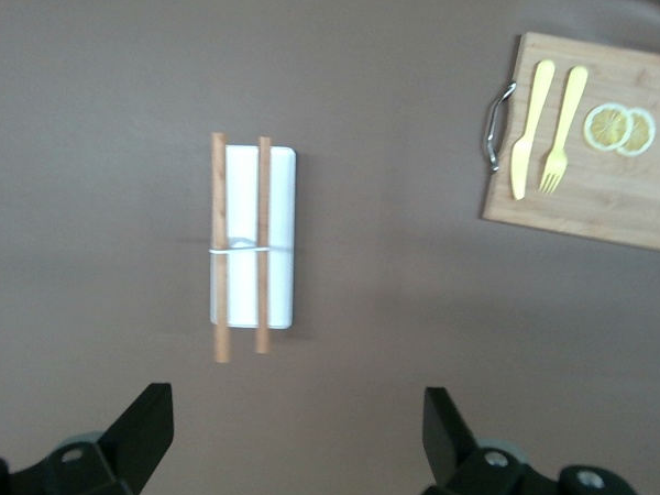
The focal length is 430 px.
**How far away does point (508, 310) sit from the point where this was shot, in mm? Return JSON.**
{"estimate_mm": 590}

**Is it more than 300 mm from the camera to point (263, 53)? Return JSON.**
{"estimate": true}

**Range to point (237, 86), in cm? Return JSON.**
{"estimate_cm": 54.6}

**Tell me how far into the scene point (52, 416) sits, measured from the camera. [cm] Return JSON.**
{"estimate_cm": 59.2}

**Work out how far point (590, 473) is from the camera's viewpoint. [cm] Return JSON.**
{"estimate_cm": 10.0}

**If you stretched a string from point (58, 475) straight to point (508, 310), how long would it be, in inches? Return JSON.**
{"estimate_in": 23.0}

